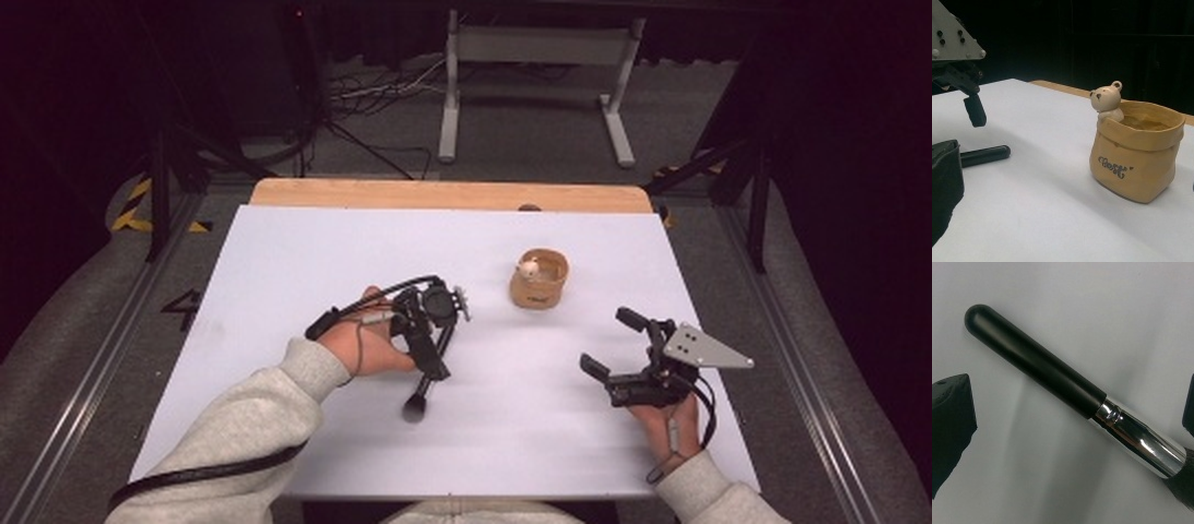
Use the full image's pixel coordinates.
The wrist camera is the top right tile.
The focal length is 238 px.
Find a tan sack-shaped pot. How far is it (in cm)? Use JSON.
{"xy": [1136, 156], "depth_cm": 20.4}
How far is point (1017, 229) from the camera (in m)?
0.203
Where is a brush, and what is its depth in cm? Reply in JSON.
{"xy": [986, 155], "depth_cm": 29.7}
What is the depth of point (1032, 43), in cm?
146.4
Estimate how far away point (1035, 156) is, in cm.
31.3
